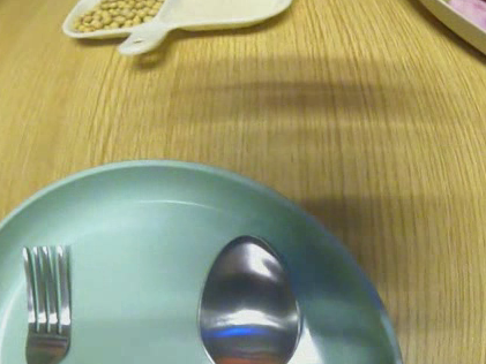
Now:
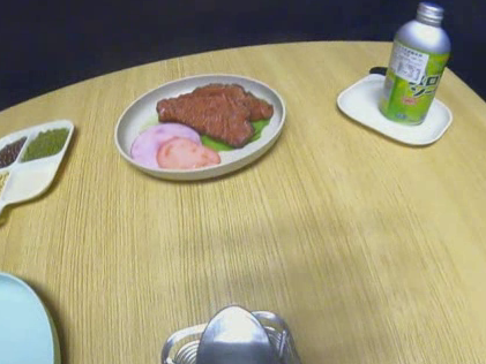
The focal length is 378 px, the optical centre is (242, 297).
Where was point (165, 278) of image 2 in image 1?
out of view
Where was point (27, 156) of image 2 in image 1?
out of view
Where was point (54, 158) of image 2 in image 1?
out of view
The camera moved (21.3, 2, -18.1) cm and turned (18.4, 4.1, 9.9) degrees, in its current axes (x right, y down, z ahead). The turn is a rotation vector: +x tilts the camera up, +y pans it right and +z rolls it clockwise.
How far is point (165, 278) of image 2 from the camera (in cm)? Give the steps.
Match in image 1: out of view, so can't triangulate
Estimated depth ≈ 33.8 cm
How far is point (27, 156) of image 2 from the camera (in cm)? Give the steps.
Match in image 1: out of view, so can't triangulate
Estimated depth ≈ 42.9 cm
